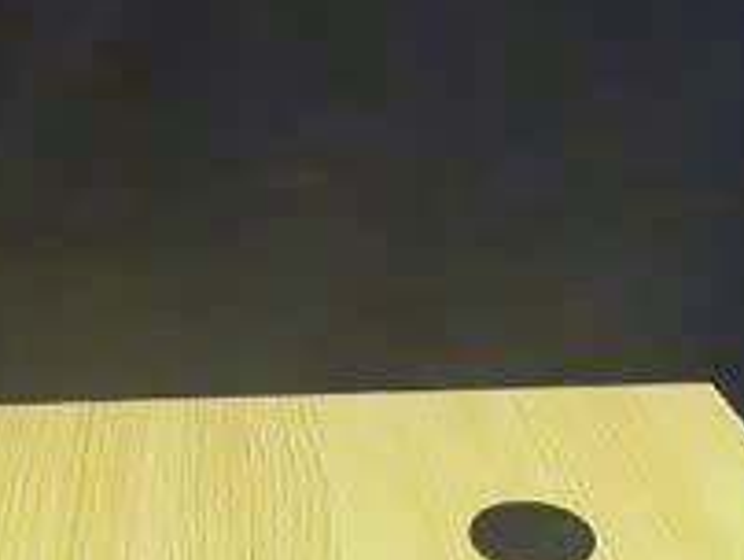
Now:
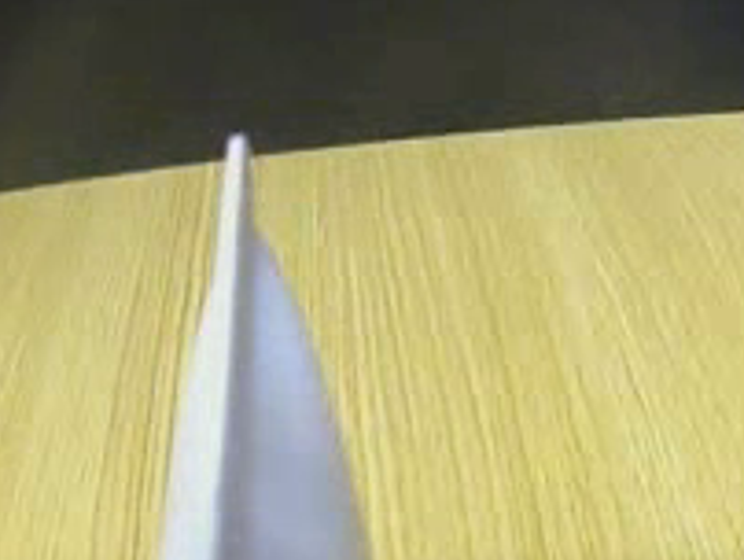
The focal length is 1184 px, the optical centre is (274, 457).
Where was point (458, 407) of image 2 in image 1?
out of view
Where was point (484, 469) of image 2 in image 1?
out of view
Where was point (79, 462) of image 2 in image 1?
out of view
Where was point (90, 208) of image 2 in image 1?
out of view
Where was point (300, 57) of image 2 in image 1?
out of view
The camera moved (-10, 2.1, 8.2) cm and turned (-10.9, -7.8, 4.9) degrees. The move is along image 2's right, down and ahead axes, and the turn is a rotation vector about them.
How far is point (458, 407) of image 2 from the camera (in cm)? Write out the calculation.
Match in image 1: out of view, so can't triangulate
Depth by eye: about 39.1 cm
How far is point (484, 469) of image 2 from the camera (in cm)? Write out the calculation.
Match in image 1: out of view, so can't triangulate
Depth by eye: about 36.6 cm
